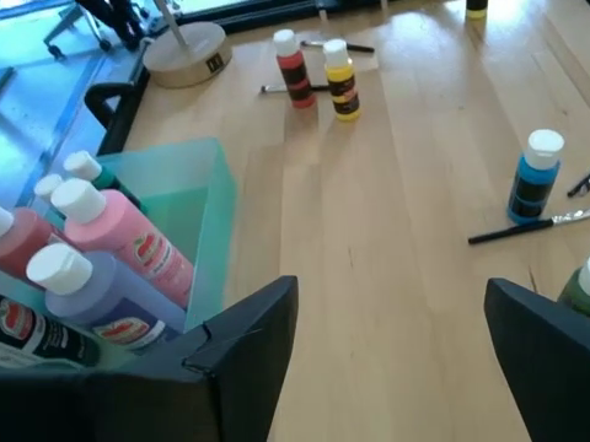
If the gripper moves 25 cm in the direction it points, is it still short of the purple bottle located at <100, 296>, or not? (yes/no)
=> no
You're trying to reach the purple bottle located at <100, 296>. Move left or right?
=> In this image, the purple bottle located at <100, 296> sits on the gripper's left.
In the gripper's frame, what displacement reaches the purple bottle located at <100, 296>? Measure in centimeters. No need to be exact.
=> In the end effector's frame, the offset from the fingertips to the purple bottle located at <100, 296> is 18 cm to the left, 8 cm down and 13 cm forward.
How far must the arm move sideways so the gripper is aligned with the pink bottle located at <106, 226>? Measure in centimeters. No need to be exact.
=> Lining my fingers up with the pink bottle located at <106, 226> takes a sideways move of 19 cm to the left.
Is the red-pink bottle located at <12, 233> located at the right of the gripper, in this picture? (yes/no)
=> no
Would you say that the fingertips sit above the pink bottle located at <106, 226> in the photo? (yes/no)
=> No.
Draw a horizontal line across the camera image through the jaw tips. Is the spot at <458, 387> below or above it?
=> In the camera image, the spot at <458, 387> is below the jaw tips.
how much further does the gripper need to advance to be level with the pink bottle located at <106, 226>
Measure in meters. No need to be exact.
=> To be level with the pink bottle located at <106, 226>, the gripper must still advance 0.18 m.
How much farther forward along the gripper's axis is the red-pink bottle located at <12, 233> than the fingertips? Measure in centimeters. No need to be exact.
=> The red-pink bottle located at <12, 233> lies ahead of the gripper tips, along the gripper axis, by 18 cm.
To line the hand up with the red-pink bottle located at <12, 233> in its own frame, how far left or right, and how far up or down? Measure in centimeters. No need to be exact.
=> Aligning the claw with the red-pink bottle located at <12, 233> in gripper coordinates takes 27 cm to the left and 5 cm down.
